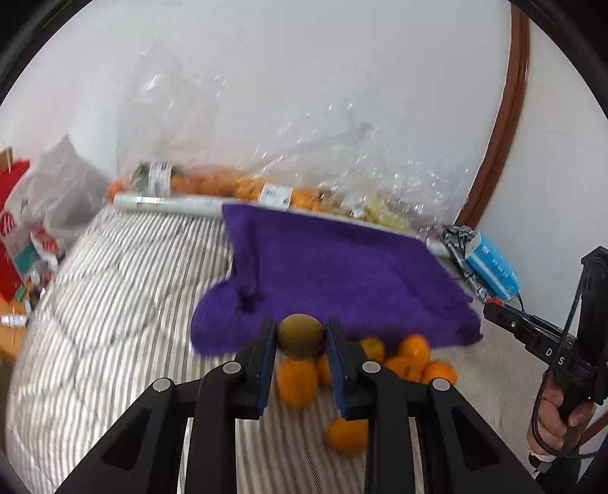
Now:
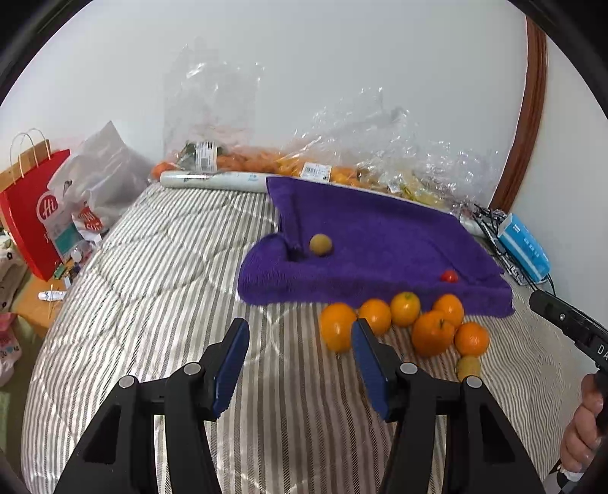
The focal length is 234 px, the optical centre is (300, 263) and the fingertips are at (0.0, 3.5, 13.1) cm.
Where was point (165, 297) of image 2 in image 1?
[118, 347]
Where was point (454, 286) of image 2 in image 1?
[419, 319]
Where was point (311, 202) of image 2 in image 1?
[269, 231]
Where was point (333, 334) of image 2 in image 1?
[292, 392]
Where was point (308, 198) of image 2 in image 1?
[266, 228]
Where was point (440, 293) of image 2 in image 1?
[405, 330]
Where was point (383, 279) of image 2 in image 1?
[345, 317]
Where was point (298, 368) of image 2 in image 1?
[258, 427]
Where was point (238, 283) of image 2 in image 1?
[191, 332]
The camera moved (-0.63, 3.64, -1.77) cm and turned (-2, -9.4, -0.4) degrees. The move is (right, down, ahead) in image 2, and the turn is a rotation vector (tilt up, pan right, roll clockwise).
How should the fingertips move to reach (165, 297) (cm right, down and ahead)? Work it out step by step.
In image 1: (118, 347)
Lens distortion: too large to triangulate
Depth ~ 19.9 cm
Right of the camera ~ -13.1 cm
Down from the camera ~ 3.3 cm
From the fingertips = (right, down, depth) - fingertips = (-13.1, 3.3, 19.9) - (0.0, 3.5, 13.1) = (-13.1, -0.2, 6.8) cm
Between the fingers? no
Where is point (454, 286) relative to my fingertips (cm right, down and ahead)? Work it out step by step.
In image 1: (419, 319)
Lens distortion: too large to triangulate
Depth ~ 22.0 cm
Right of the camera ~ 17.3 cm
Down from the camera ~ 2.5 cm
From the fingertips = (right, down, depth) - fingertips = (17.3, 2.5, 22.0) - (0.0, 3.5, 13.1) = (17.3, -1.0, 8.9) cm
Between the fingers? no
